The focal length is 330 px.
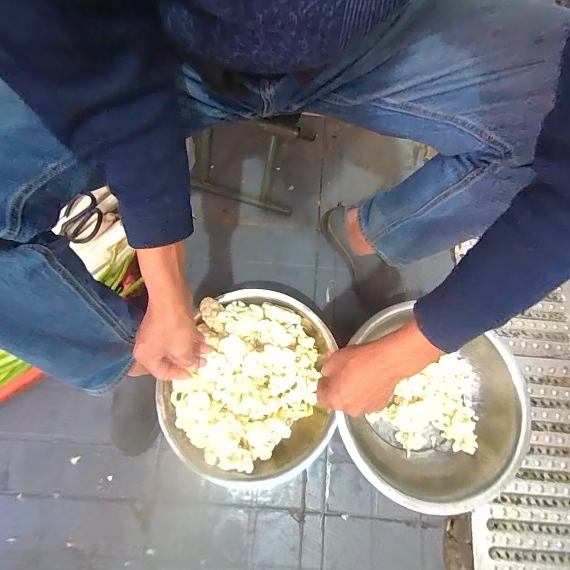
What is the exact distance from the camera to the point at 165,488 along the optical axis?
26.28 inches

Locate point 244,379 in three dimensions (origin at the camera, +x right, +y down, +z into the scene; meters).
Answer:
(-0.073, 0.171, 0.603)

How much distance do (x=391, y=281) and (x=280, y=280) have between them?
0.251m

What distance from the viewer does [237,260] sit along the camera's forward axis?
787 millimetres

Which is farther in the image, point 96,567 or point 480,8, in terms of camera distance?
point 96,567

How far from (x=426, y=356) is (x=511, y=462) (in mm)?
423

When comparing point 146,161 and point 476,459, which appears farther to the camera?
point 476,459

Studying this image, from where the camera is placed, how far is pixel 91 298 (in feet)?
1.443

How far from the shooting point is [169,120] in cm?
33.3

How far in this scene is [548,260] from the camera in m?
0.275

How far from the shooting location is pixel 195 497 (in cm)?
66.8

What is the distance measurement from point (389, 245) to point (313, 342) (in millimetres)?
248

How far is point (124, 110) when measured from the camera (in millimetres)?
299

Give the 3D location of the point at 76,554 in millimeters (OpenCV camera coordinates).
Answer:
(-384, 494, 630)

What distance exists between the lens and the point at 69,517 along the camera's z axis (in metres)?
0.646

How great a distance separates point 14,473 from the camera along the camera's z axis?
661 millimetres

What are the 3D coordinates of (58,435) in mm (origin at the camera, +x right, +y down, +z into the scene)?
(-456, 302, 681)

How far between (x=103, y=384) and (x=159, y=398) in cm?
10.8

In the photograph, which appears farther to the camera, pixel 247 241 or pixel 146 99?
pixel 247 241

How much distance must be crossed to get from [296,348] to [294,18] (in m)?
0.550

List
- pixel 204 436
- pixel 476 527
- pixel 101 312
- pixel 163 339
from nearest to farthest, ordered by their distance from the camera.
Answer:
pixel 163 339 → pixel 101 312 → pixel 204 436 → pixel 476 527

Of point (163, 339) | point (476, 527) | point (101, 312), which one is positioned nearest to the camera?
point (163, 339)

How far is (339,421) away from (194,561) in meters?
0.388
